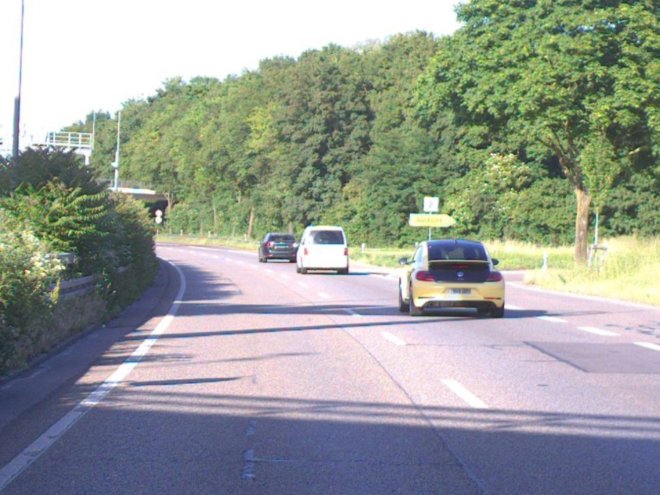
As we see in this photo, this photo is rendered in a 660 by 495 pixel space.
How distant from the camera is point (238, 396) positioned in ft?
71.2

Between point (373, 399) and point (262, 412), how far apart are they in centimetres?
178

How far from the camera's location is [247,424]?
18.5 metres

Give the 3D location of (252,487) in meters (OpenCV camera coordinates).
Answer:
(-0.46, 1.42, 14.21)

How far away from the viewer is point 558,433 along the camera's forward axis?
18.3 metres

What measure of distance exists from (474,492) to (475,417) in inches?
224

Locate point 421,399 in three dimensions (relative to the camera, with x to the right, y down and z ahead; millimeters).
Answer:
(825, 1355, 21492)

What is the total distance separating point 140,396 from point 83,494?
800 cm

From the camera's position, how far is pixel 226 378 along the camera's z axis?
2428 centimetres

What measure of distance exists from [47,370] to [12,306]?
3376mm

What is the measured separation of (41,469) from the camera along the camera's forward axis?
15.0 metres

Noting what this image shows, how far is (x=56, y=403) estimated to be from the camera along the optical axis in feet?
67.6

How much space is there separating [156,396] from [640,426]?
4.78 m

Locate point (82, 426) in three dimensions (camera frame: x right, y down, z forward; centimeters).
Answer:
(-188, 134, 1813)

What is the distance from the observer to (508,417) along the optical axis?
19.7m

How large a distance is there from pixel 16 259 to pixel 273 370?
301 centimetres

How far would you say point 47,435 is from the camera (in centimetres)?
1738

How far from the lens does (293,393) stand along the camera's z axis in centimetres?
2219
